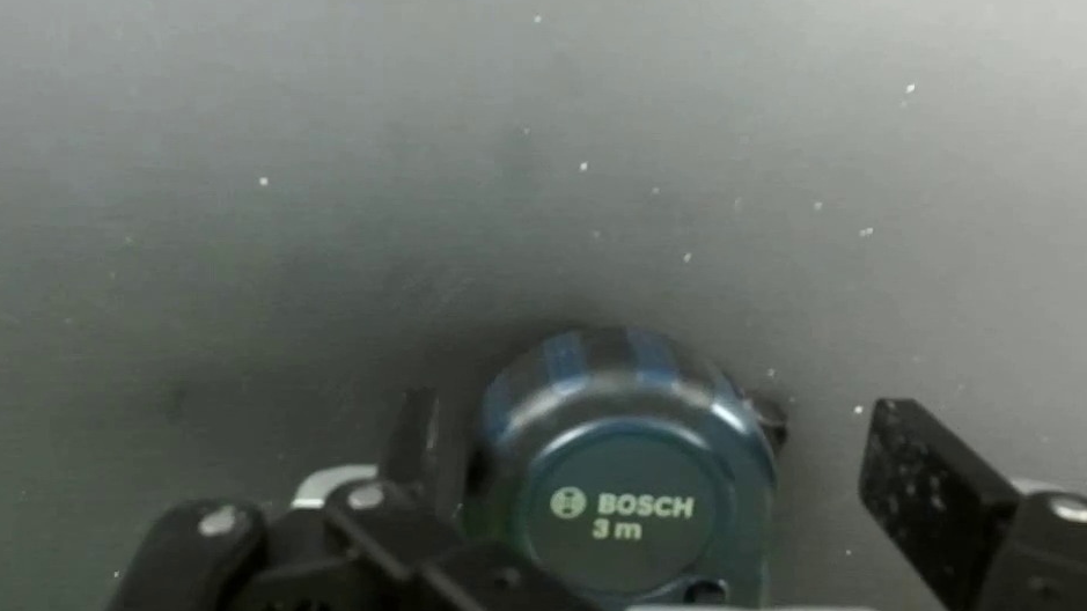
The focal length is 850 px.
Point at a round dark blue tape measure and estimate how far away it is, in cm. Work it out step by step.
Pixel: (628, 479)
Edge pixels: (471, 448), (774, 486)
Size in pixels = √((774 - 471)² + (486 - 448)²) = 305 px
Physical size ≈ 5.7 cm
Distance from the camera = focal length × physical size / size in pixels = 850 × 5.7 / 305 = 15.9 cm
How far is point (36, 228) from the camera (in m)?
0.176
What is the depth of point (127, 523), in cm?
19.5
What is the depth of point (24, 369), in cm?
18.4
